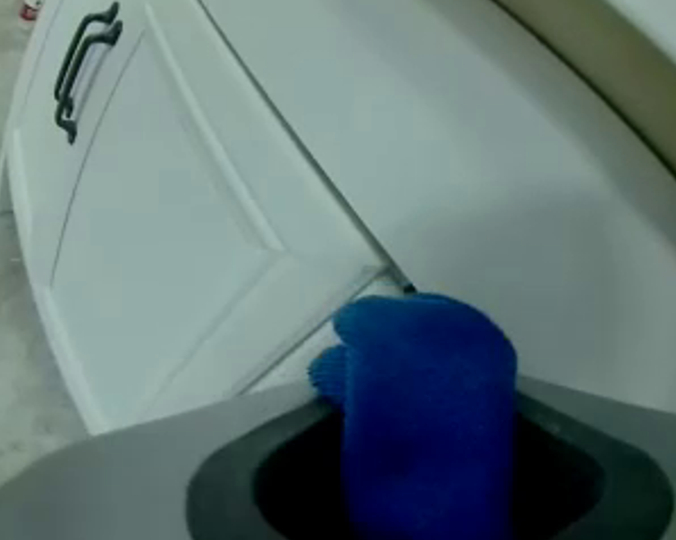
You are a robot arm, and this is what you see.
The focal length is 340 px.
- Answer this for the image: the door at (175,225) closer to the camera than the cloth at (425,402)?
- no
